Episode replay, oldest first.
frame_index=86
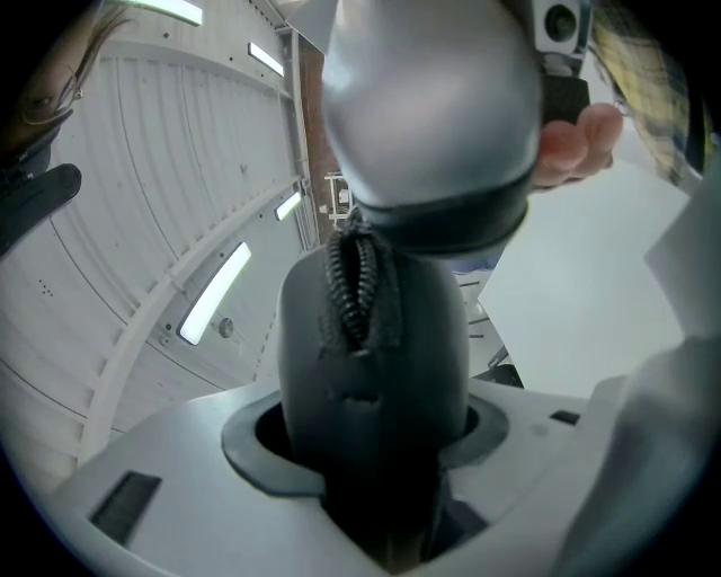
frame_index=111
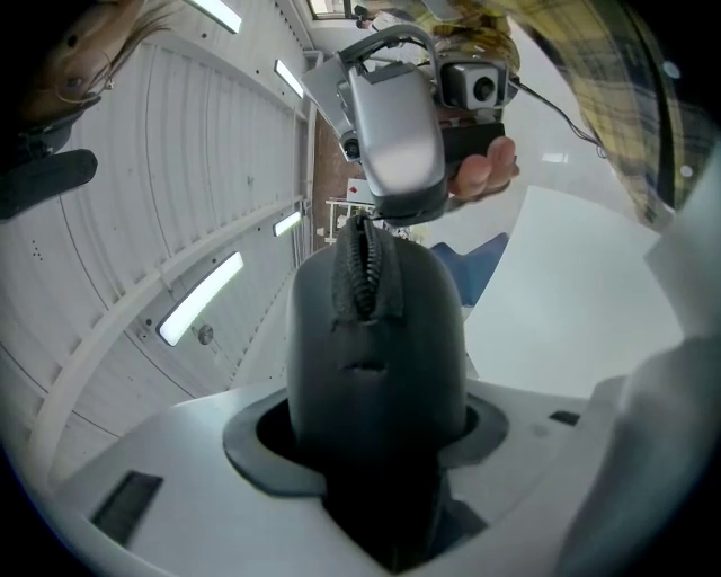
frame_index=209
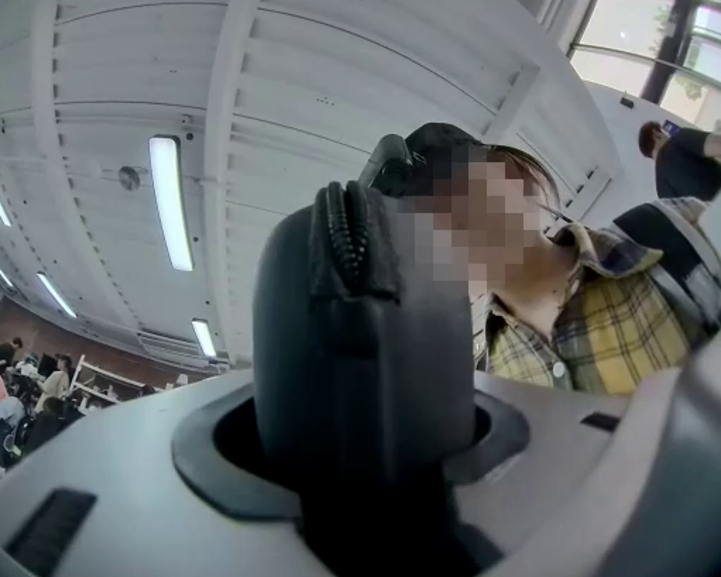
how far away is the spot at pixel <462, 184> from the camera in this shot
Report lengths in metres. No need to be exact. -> roughly 0.2 m
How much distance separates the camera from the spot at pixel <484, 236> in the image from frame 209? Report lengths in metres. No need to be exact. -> roughly 0.2 m
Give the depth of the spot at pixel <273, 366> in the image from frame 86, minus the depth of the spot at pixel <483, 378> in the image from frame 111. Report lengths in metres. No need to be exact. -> 2.1 m
